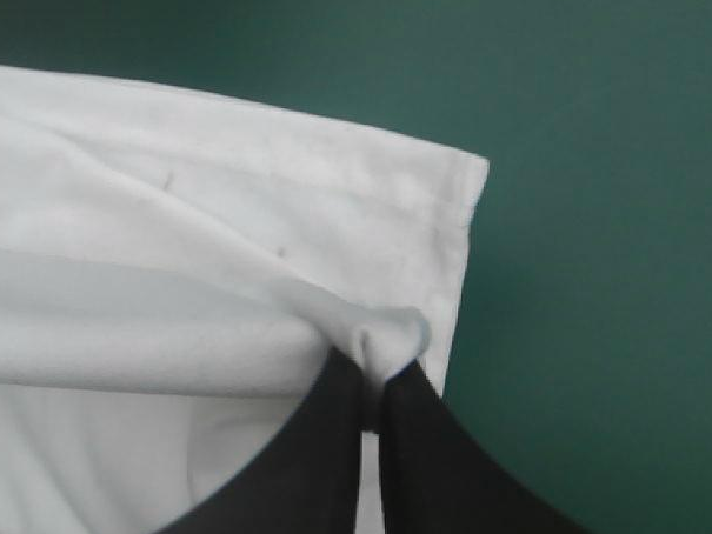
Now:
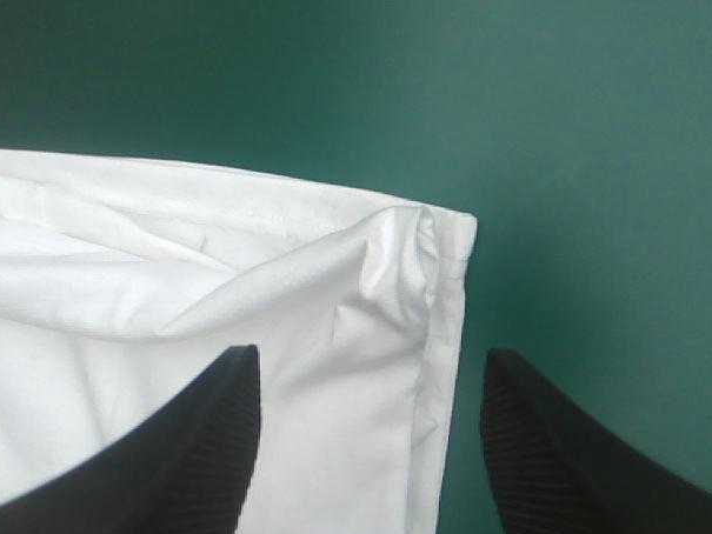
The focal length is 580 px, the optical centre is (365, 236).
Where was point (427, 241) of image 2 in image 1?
[435, 188]
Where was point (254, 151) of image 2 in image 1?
[235, 74]
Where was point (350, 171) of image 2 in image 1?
[348, 103]
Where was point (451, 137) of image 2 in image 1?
[464, 70]
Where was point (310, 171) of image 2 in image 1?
[301, 101]
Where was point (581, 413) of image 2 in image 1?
on the gripper
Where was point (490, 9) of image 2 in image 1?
out of view
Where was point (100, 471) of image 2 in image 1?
on the gripper
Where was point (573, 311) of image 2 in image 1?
[584, 263]
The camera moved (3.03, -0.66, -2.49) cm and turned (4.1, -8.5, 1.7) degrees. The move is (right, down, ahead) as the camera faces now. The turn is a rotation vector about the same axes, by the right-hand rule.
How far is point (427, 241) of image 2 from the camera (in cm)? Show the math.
Match in image 1: (435, 188)
Lens distortion: small
Corrected for the turn = (435, 188) rotated by (-4.1, 8.5, -1.7) degrees = (523, 225)
Disparity in x = 523 − 427 = 96 px
Pixels from centre = 523 − 365 = 158 px
Depth = (focal length × move right − pixels from centre × move ahead) ÷ disparity = (580 × 3.03 − 158 × (-2.49)) ÷ 96 = (1757.4 − (-393.42)) ÷ 96 = 2150.82 ÷ 96 = 22.4 cm
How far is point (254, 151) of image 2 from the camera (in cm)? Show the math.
Match in image 1: (235, 74)
Lens distortion: small
Corrected for the turn = (235, 74) rotated by (-4.1, 8.5, -1.7) degrees = (321, 124)
Disparity in x = 321 − 254 = 67 px
Pixels from centre = 321 − 365 = -44 px
Depth = (focal length × move right − pixels from centre × move ahead) ÷ disparity = (580 × 3.03 − (-44) × (-2.49)) ÷ 67 = (1757.4 − 109.56) ÷ 67 = 1647.84 ÷ 67 = 24.6 cm
